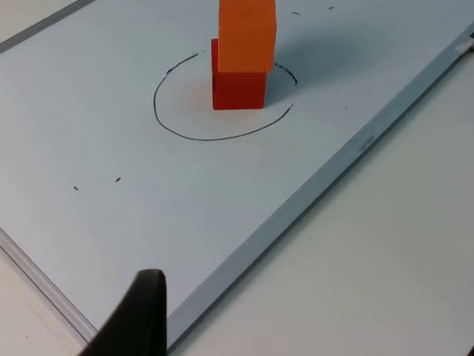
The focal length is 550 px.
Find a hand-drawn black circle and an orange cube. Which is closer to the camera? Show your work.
Hand-drawn black circle: pixel (156, 115), depth ≈ 53.3 cm
Orange cube: pixel (248, 23), depth ≈ 46.1 cm
Depths: 46.1 < 53.3
Closer to the camera: orange cube
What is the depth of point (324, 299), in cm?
40.9
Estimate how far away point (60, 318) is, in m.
0.41
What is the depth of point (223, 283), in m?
0.42
